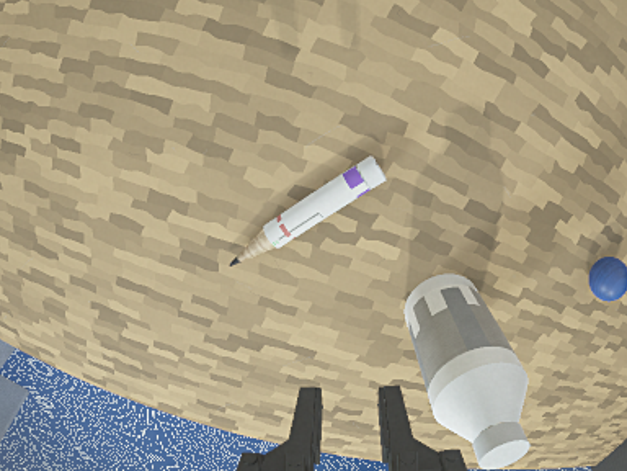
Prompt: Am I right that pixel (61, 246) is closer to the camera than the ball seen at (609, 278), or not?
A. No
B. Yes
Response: A

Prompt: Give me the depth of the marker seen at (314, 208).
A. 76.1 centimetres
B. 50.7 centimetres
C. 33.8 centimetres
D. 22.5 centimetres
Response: D

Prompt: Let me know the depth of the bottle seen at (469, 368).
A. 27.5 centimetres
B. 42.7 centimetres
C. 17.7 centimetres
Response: C

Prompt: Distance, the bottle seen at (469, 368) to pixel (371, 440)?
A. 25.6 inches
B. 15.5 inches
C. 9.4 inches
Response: C

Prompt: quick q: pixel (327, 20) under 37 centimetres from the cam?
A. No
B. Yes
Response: B

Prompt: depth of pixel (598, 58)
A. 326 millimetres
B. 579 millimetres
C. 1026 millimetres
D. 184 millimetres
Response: D

